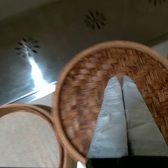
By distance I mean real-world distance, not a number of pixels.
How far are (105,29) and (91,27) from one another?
5.5 centimetres

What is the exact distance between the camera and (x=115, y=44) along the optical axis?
344mm

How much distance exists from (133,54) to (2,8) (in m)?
0.61

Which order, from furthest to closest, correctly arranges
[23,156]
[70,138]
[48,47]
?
[48,47] > [23,156] > [70,138]

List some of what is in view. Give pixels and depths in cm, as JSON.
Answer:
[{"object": "lid", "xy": [155, 93], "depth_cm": 29.3}, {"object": "shallow steamer", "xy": [3, 140], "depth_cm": 43.7}]

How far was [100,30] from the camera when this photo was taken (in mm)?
569

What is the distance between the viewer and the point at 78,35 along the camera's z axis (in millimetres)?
575

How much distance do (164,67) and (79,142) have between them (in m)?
0.24

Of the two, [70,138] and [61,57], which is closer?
[70,138]

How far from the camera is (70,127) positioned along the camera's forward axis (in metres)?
0.31

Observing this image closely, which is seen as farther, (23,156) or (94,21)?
(94,21)

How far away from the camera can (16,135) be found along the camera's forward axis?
435 mm

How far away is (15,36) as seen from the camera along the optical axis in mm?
619

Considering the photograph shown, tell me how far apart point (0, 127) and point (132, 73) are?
1.265ft

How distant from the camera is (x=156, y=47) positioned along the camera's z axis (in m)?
0.51

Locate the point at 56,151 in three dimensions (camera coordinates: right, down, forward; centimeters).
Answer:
(-6.9, 17.6, 40.3)

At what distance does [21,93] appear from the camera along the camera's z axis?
20.95 inches

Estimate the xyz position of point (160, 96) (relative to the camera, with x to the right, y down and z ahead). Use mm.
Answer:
(157, 26, 289)
